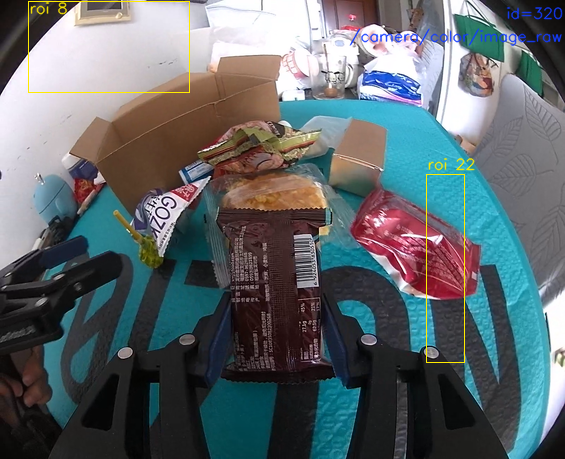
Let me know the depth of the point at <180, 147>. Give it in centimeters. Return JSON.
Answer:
{"estimate_cm": 20.6}
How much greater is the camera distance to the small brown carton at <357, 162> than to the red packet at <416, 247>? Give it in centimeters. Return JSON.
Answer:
{"estimate_cm": 4.2}
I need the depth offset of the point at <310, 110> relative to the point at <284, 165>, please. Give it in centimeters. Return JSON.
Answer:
{"estimate_cm": 14.8}
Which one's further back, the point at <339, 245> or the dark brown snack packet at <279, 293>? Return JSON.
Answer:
{"estimate": "point at <339, 245>"}
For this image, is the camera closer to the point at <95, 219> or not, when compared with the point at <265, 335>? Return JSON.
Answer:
{"estimate": false}
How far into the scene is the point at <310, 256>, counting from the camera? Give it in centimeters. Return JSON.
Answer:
{"estimate_cm": 10.6}
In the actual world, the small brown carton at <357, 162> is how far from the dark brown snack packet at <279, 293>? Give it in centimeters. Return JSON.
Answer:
{"estimate_cm": 12.8}
